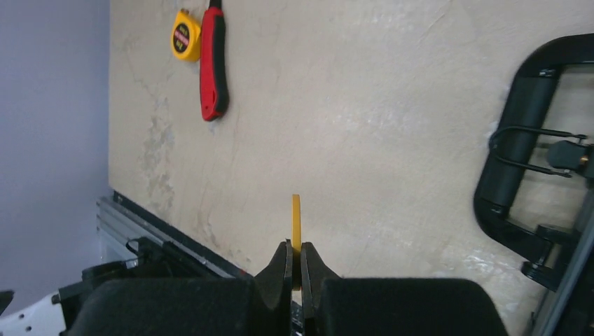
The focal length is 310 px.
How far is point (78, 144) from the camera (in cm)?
61.4
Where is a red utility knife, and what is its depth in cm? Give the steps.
Pixel: (213, 77)
Edges: (200, 60), (224, 60)
Size in the image = 224 - 200 = 24 px
Actual size ~ 3.2 cm
Distance = focal length * actual size / size in the image = 310 * 3.2 / 24 = 41.3 cm
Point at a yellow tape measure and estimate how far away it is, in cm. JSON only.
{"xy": [186, 26], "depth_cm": 40.6}
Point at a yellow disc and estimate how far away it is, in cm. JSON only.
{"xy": [295, 241], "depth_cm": 13.2}
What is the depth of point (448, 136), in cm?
24.8
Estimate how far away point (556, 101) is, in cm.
20.0
